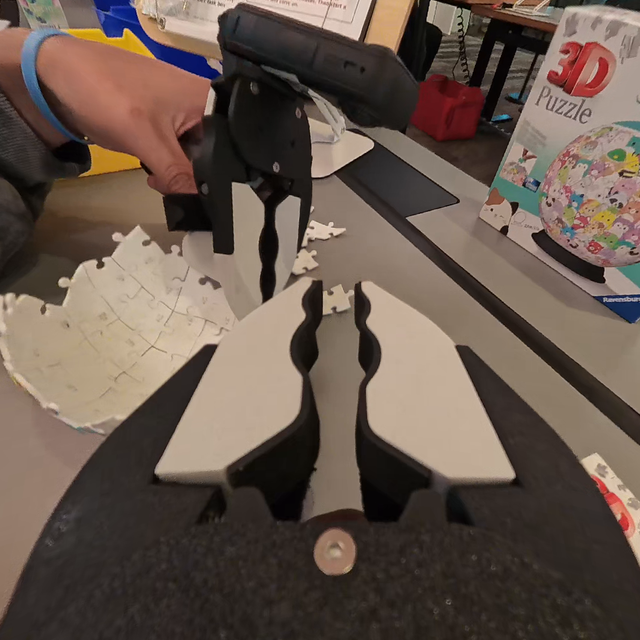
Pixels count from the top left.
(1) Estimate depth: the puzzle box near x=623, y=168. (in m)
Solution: 0.263m
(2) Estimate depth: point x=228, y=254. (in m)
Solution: 0.206m
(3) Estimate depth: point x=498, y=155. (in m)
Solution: 2.172m
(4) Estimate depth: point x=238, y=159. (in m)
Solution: 0.196m
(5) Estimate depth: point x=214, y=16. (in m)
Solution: 0.380m
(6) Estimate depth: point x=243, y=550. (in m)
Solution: 0.050m
